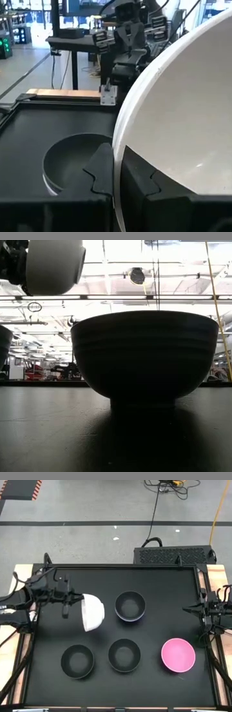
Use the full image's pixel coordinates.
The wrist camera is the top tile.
The spot at column 213, row 31 sits 11 cm from the camera.
The camera's distance to the hollow at column 196, row 122 comes out to 14 cm.
The depth at the spot at column 8, row 53 is 456 cm.
The camera sees the spot at column 50, row 95 at a depth of 76 cm.
